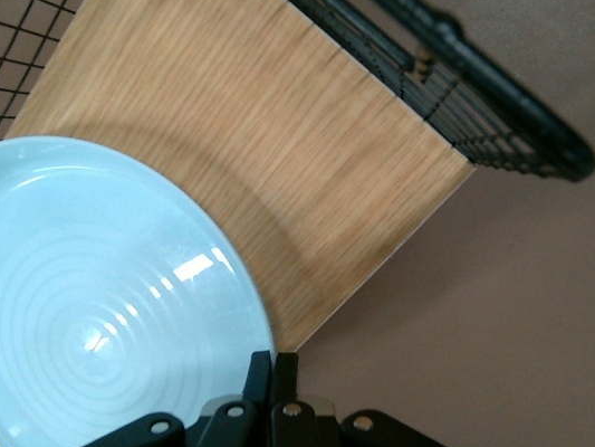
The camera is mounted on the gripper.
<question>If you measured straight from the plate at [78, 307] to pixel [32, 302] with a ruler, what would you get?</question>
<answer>Roughly 1.0 in.</answer>
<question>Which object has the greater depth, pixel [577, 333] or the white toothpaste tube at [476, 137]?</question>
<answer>Not found.</answer>
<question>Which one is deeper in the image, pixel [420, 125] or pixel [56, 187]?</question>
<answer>Pixel [56, 187].</answer>
